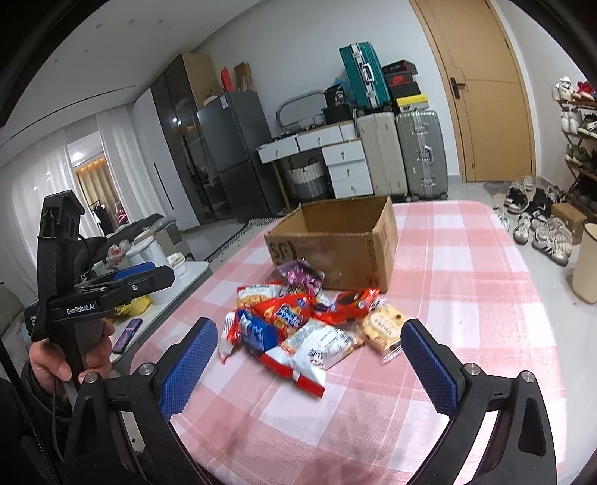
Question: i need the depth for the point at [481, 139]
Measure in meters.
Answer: About 1.73 m

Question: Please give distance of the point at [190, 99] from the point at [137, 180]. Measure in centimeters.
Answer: About 170 cm

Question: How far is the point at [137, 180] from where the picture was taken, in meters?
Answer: About 2.89 m

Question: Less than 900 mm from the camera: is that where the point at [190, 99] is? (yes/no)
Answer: No

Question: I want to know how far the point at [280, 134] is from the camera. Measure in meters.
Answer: About 2.51 m

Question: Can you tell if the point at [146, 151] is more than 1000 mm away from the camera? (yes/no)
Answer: Yes

